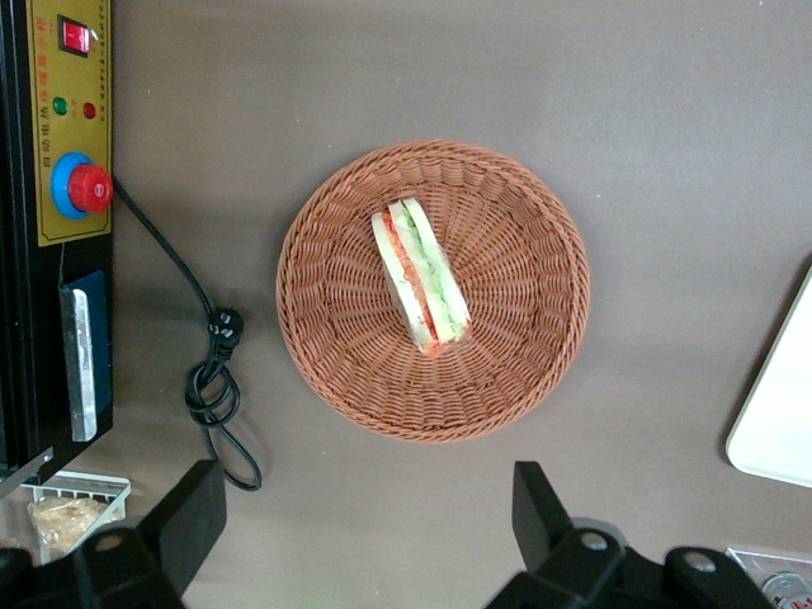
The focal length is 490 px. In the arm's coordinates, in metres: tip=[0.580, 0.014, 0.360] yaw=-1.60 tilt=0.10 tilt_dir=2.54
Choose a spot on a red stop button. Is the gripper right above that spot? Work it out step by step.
Red stop button: at (88, 190)
Spot straight below the gripper: (410, 297)
Gap right in the image ≈ -0.283 m
Gap up in the image ≈ 0.089 m
Image right, in the arm's axes = (cos(yaw), sin(yaw)) = (cos(-1.60), sin(-1.60)) = (-0.029, -1.000)
Image up, in the arm's axes = (-sin(yaw), cos(yaw)) = (1.000, -0.029)
Move = gap right × image right + gap up × image up = -0.283 × (-0.029, -1.000) + 0.089 × (1.000, -0.029) = (0.097, 0.280) m
Goal = tip + move = (0.580, 0.014) + (0.097, 0.280) = (0.677, 0.294) m
Length of the move = √(0.097² + 0.280²) = 0.296 m
Lined up (within 0.02 m)? 0.296 ≥ 0.02, so no
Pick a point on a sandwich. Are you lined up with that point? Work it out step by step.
Sandwich: at (421, 274)
Spot straight below the gripper: (410, 297)
Gap right in the image ≈ 0.010 m
Gap up in the image ≈ 0.016 m
Image right, in the arm's axes = (cos(yaw), sin(yaw)) = (cos(-1.60), sin(-1.60)) = (-0.029, -1.000)
Image up, in the arm's axes = (-sin(yaw), cos(yaw)) = (1.000, -0.029)
Move = gap right × image right + gap up × image up = 0.010 × (-0.029, -1.000) + 0.016 × (1.000, -0.029) = (0.016, -0.010) m
Goal = tip + move = (0.580, 0.014) + (0.016, -0.010) = (0.596, 0.004) m
Length of the move = √(0.016² + (-0.010)²) = 0.019 m
Lined up (within 0.02 m)? 0.019 < 0.02, so yes
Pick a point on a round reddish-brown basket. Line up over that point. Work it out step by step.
Round reddish-brown basket: at (319, 330)
Spot straight below the gripper: (410, 297)
Gap right in the image ≈ -0.098 m
Gap up in the image ≈ -0.054 m
Image right, in the arm's axes = (cos(yaw), sin(yaw)) = (cos(-1.60), sin(-1.60)) = (-0.029, -1.000)
Image up, in the arm's axes = (-sin(yaw), cos(yaw)) = (1.000, -0.029)
Move = gap right × image right + gap up × image up = -0.098 × (-0.029, -1.000) + (-0.054) × (1.000, -0.029) = (-0.051, 0.100) m
Goal = tip + move = (0.580, 0.014) + (-0.051, 0.100) = (0.529, 0.114) m
Length of the move = √((-0.051)² + 0.100²) = 0.112 m
Lined up already (within 0.02 m)? 0.112 ≥ 0.02, so no
